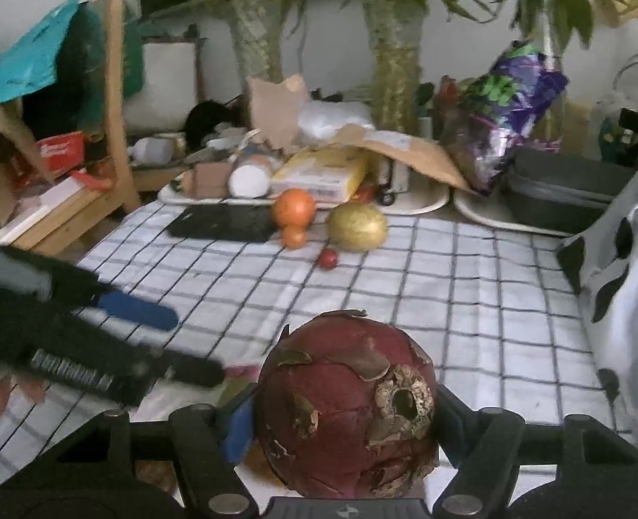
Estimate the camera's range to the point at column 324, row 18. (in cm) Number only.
98.2

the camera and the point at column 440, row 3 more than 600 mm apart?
yes

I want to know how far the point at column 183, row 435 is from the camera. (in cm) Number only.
7.8

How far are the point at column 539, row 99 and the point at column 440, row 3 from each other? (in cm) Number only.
64.1

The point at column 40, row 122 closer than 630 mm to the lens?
no

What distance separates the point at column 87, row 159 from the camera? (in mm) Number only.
844

